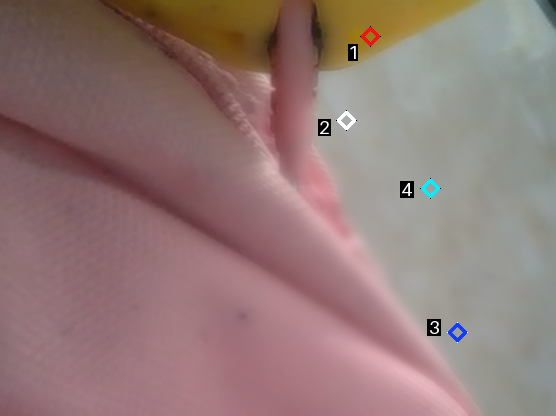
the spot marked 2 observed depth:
20.4 cm
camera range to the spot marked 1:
8.2 cm
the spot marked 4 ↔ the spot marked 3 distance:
5.5 cm
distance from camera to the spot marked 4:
22.7 cm
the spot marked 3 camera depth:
22.7 cm
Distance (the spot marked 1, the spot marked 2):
12.2 cm
